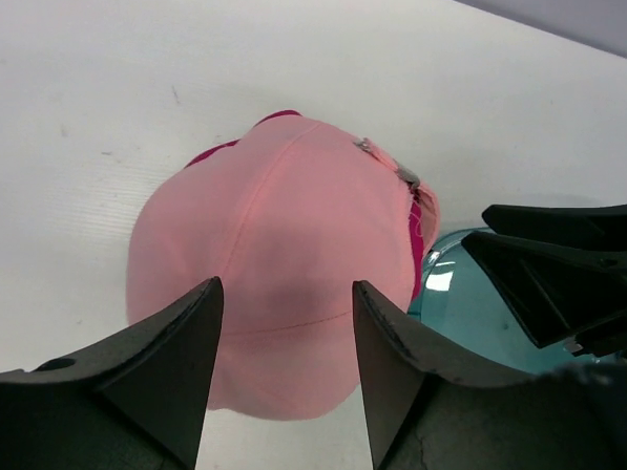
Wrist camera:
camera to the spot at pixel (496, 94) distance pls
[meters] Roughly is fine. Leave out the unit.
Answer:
0.52
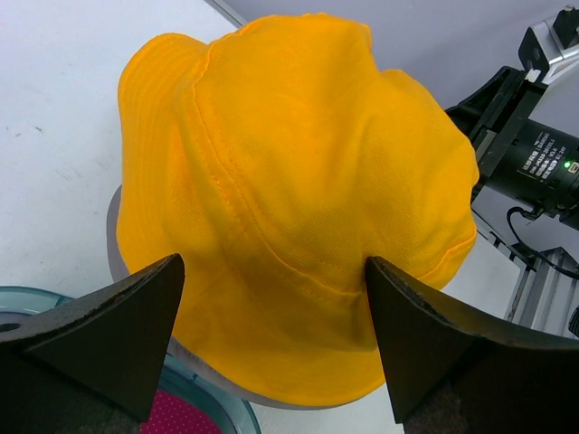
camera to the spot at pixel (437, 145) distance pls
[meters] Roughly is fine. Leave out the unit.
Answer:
0.15
